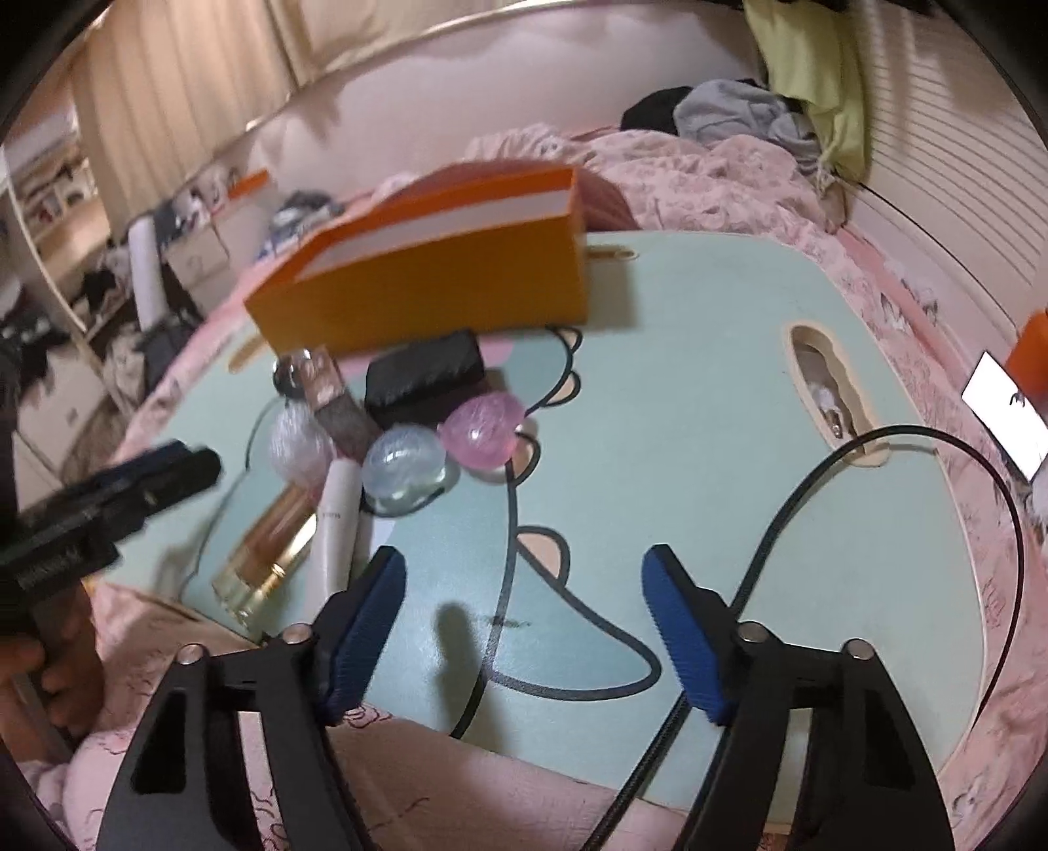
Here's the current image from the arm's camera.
The pink ball is the target. Which way does the amber bottle have to move in the image to reach it, right or left?

Right.

I'm curious, is the pink ball narrower than 8 centimeters? Return a boolean.

True

So if the amber bottle seen at (269, 563) were to go to where the black case seen at (426, 380) is, what's that move in the camera's left/right, up/down and forward/back? Measure in centimetres.

Right: 6.8 centimeters, up: 8.1 centimeters, forward: 2.9 centimeters.

Measured from the brown packet, is the amber bottle up or down in the camera frame?

Down.

Regarding the picture, is the pink ball down or up from the amber bottle?

Up.

